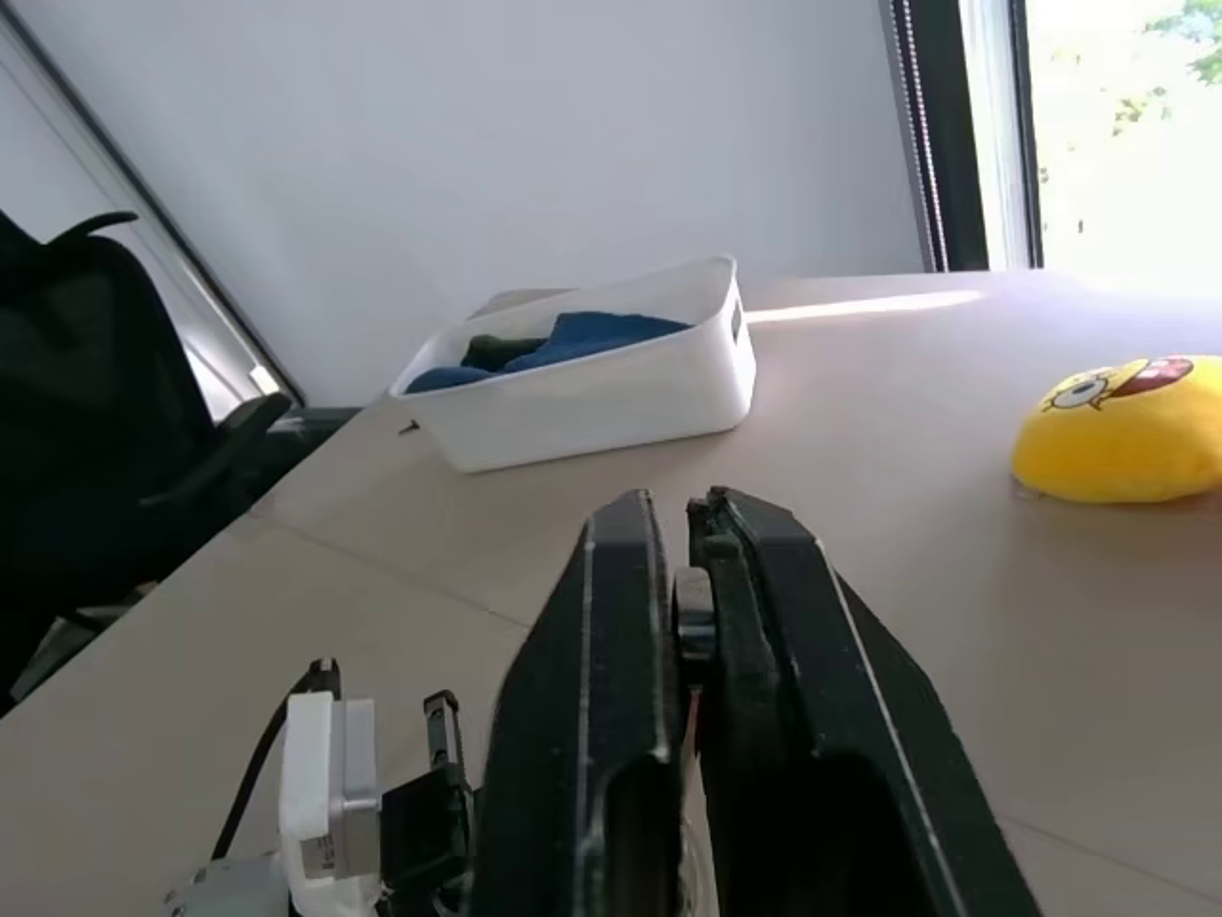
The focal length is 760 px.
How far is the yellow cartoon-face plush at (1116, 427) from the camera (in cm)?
34.6
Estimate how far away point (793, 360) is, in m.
0.531
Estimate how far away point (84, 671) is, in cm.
60.2
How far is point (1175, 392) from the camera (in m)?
0.307
